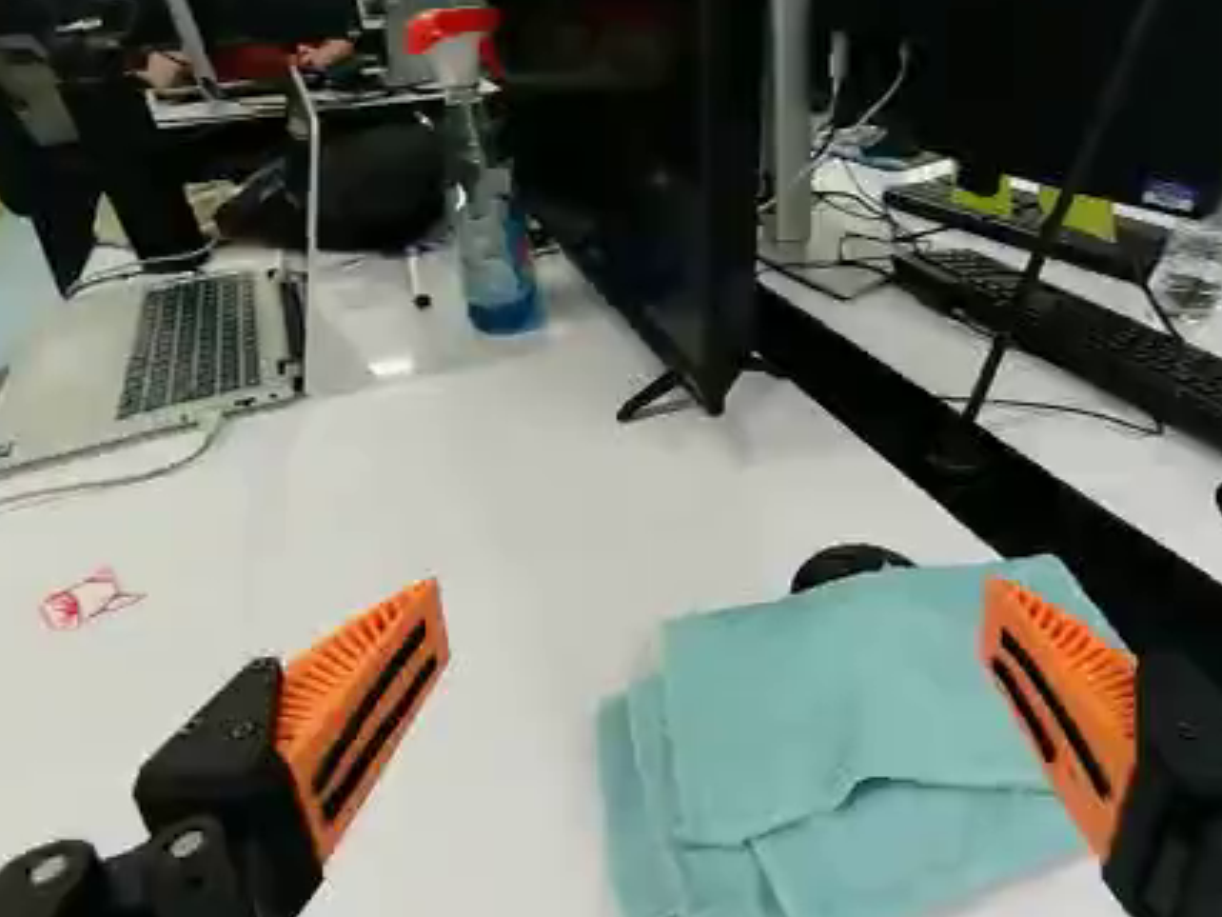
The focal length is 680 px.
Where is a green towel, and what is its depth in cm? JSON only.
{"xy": [826, 732], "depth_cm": 29.6}
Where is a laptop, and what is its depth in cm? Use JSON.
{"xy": [147, 355], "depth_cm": 61.1}
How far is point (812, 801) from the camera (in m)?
0.272
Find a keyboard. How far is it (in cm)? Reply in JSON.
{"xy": [198, 327], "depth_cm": 65.6}
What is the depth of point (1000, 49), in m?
0.581
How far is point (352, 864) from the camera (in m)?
0.281
